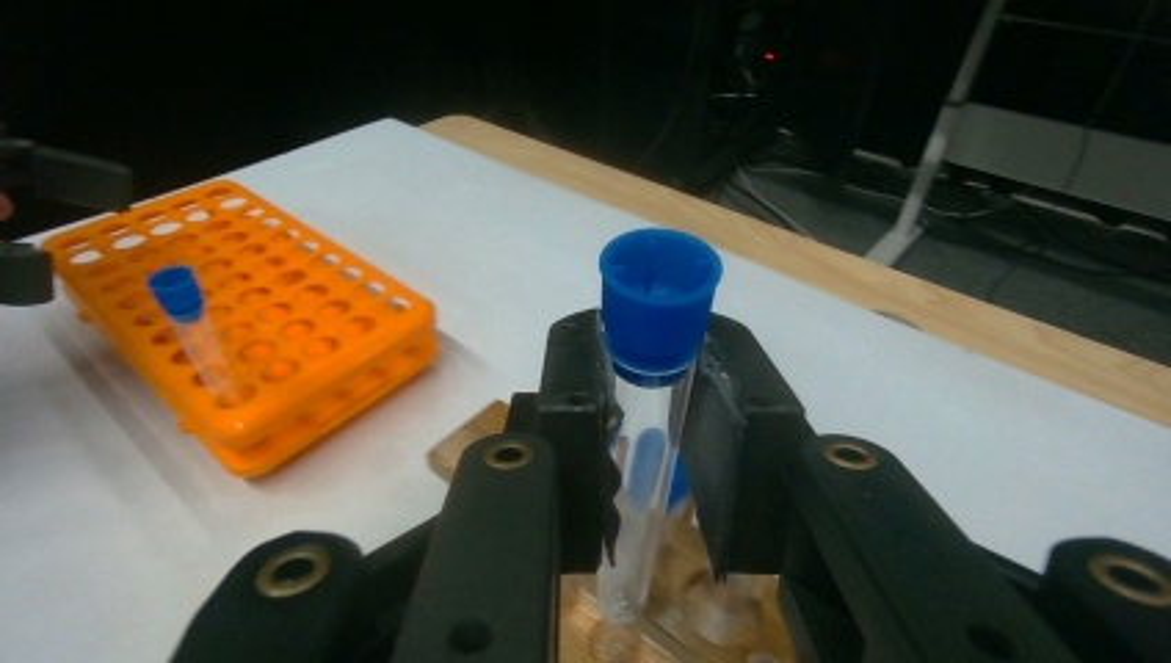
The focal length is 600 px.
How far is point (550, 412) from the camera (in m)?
0.07
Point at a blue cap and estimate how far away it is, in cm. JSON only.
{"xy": [647, 346], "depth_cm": 7.6}
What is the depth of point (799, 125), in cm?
195.8
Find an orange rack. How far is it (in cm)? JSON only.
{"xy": [324, 324], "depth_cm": 31.4}
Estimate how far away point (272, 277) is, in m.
0.35
